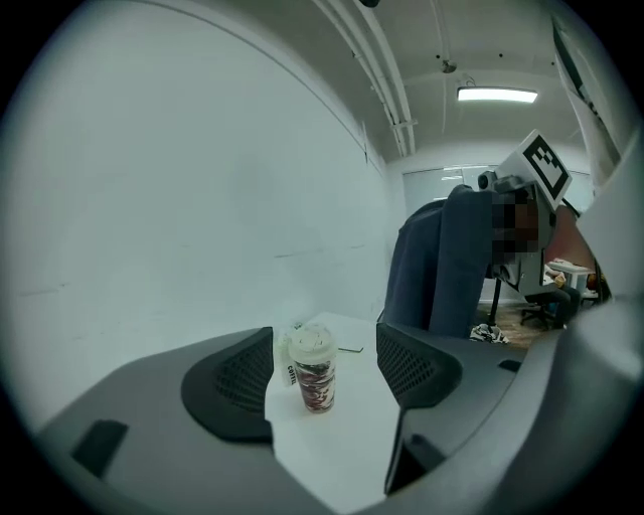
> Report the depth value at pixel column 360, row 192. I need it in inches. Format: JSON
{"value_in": 53.3}
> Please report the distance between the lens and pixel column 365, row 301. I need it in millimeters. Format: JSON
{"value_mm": 1457}
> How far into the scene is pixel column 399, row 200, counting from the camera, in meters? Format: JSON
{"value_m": 2.407}
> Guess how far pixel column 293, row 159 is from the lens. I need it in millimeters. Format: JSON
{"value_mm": 663}
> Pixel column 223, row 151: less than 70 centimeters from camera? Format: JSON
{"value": true}
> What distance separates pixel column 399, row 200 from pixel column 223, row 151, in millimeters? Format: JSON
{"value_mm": 2690}
